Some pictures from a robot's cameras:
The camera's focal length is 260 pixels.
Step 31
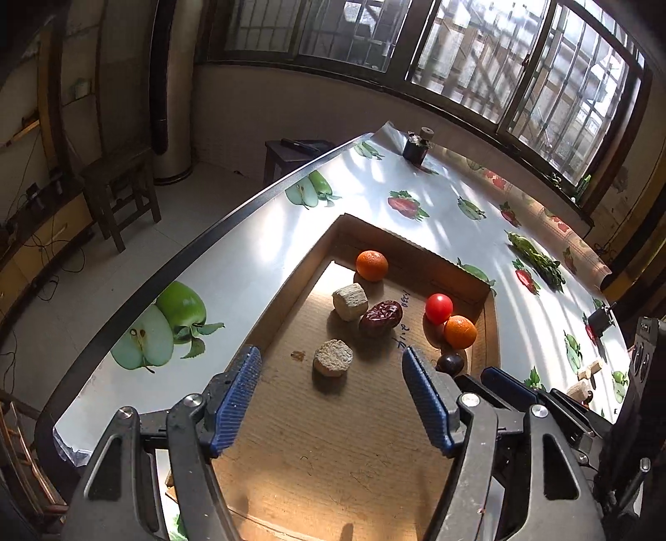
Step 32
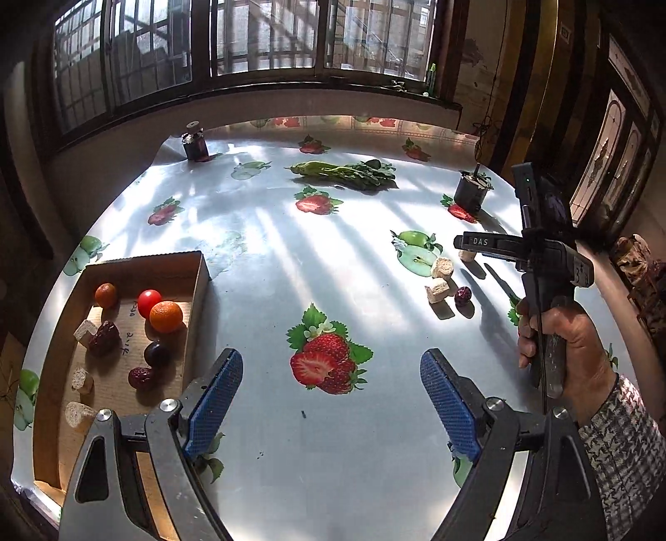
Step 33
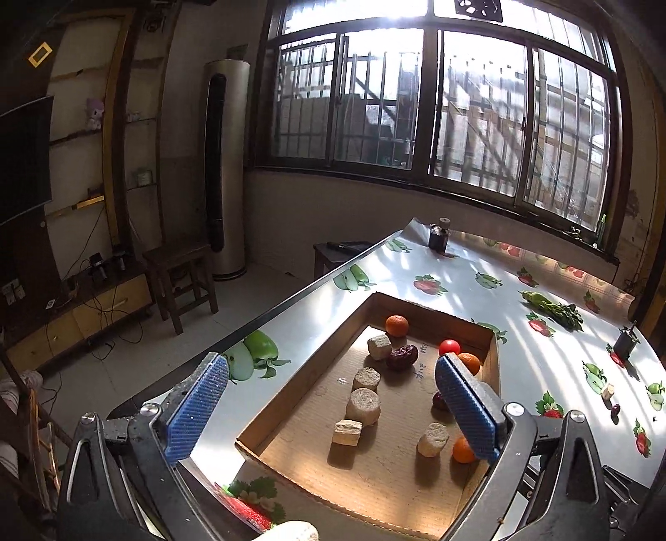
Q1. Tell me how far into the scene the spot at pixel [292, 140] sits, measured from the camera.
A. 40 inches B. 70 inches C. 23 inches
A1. B.

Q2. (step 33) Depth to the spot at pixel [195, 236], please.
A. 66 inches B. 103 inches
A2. A.

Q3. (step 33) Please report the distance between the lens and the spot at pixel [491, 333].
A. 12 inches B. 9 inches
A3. A.

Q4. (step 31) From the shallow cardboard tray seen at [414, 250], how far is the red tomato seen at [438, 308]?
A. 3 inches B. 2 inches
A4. A.

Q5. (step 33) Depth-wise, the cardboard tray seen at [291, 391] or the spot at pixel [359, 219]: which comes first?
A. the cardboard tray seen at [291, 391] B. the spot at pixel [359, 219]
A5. A.

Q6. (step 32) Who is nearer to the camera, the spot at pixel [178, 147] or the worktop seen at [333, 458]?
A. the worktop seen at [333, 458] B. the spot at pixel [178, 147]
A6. A.

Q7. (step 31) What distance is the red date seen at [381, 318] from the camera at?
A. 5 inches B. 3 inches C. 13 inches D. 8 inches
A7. D.

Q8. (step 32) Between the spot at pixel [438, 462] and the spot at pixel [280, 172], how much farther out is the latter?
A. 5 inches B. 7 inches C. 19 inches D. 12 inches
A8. D.

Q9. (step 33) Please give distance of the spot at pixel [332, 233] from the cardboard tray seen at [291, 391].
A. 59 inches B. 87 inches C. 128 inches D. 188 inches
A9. A.

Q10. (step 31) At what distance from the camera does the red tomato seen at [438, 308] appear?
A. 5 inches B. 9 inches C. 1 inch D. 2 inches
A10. B.

